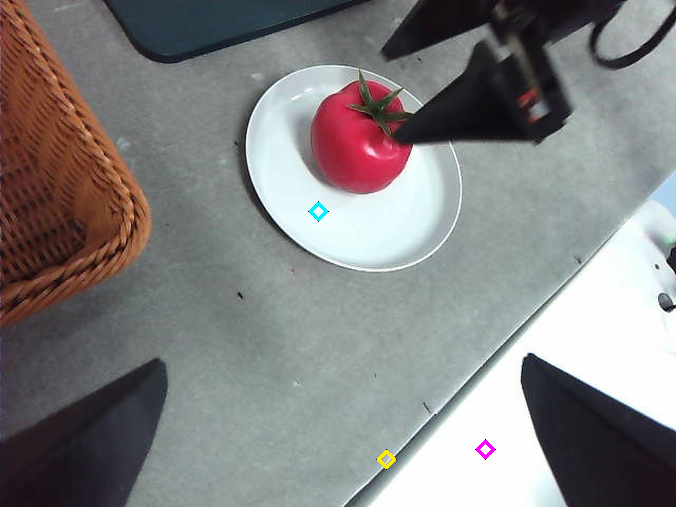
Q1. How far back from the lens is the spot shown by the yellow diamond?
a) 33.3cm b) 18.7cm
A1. a

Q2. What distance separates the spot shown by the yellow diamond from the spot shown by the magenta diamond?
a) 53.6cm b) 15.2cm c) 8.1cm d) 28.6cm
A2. c

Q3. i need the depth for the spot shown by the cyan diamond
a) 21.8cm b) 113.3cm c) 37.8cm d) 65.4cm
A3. c

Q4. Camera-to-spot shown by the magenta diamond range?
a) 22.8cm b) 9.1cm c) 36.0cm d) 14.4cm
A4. c

